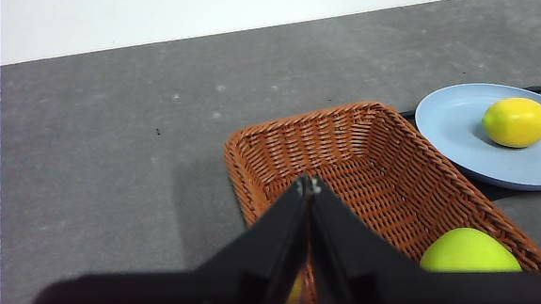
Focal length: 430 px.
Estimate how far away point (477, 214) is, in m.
0.363
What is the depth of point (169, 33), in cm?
78.4
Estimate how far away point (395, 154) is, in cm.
45.8
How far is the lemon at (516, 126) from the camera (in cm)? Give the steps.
Actual size ≈ 5.7 cm
Endpoints: (516, 98), (516, 148)
Size in pixels = 148 − 98 = 50 px
Distance from the camera = focal length × actual size ÷ size in pixels = 430 × 5.7 ÷ 50 = 49.0 cm
